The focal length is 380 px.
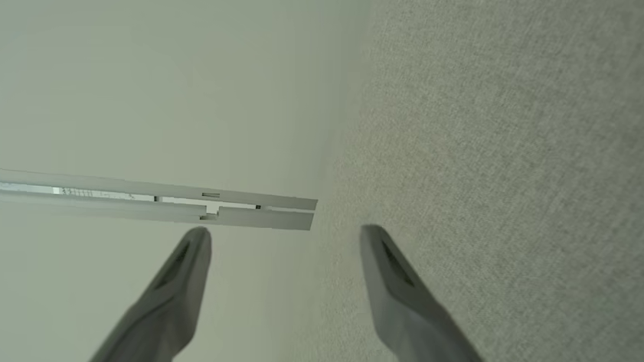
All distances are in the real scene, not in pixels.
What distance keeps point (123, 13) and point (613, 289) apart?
670 mm

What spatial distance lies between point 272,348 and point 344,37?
2.502ft

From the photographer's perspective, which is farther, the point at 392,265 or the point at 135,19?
the point at 135,19

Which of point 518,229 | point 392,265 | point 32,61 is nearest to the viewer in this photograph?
point 392,265

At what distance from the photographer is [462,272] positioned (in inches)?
7.51

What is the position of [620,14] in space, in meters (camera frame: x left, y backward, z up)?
(-0.098, -0.138, 0.055)

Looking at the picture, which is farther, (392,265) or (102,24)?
(102,24)

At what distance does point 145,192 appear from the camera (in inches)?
27.64

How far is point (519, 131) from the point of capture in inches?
6.77

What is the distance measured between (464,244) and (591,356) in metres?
0.07

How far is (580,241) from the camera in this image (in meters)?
0.14

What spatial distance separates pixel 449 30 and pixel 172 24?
0.51 m

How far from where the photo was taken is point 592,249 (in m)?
0.14

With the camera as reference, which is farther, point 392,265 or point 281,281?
point 281,281

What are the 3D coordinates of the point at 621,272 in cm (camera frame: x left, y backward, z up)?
(-9.3, -12.7, -2.9)

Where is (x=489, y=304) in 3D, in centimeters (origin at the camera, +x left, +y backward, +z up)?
(-7.3, -17.3, -5.4)

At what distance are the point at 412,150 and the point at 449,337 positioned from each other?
0.18 m

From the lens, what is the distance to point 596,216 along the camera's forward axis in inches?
5.39

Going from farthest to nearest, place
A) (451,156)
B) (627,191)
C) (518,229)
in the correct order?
(451,156) > (518,229) > (627,191)

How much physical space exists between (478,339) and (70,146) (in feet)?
2.33

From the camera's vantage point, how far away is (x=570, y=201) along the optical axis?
0.478 ft

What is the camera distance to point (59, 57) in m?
0.57

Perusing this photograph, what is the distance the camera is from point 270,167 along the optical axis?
2.457 feet
